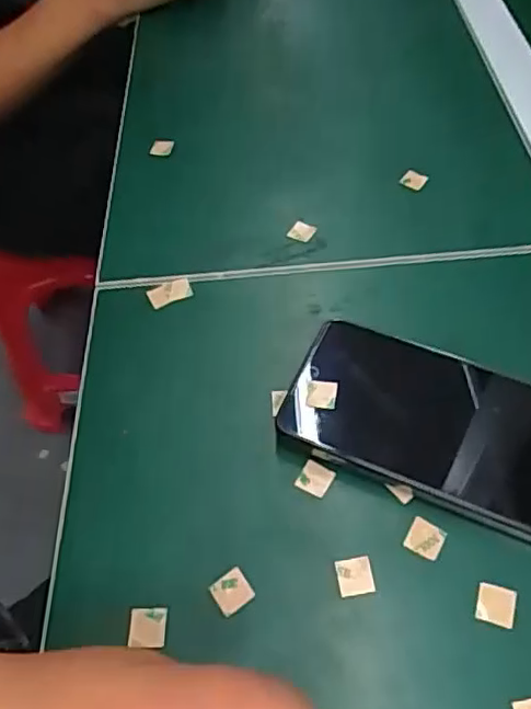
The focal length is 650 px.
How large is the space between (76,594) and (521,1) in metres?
1.206

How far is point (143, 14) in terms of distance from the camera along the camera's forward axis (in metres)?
0.592

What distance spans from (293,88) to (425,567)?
1.268 feet

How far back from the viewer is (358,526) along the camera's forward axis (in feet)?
1.000

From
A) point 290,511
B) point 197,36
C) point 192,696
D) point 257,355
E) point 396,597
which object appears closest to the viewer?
point 192,696

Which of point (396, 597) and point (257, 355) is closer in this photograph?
point (396, 597)

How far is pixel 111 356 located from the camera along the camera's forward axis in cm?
37.8

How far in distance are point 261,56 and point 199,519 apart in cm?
40.2

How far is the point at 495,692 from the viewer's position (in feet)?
0.859

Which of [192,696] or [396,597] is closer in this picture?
[192,696]

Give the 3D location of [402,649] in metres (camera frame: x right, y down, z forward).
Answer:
(0.057, 0.122, 0.274)

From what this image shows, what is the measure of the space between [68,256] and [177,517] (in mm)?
577

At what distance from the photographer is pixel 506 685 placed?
10.33 inches

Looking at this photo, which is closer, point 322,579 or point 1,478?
point 322,579

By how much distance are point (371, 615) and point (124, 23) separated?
556 millimetres

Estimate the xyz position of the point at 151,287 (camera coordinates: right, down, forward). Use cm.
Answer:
(-7.0, -4.1, 40.0)

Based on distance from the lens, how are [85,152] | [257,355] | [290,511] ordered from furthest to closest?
[85,152], [257,355], [290,511]

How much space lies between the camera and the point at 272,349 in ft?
1.199

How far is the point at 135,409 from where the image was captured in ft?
1.158

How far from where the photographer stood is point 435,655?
272mm

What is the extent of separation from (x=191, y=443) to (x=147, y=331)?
8.1cm

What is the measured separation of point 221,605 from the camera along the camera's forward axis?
0.291 m

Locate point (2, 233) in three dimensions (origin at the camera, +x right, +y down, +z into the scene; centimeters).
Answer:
(-32.1, -14.8, 79.7)
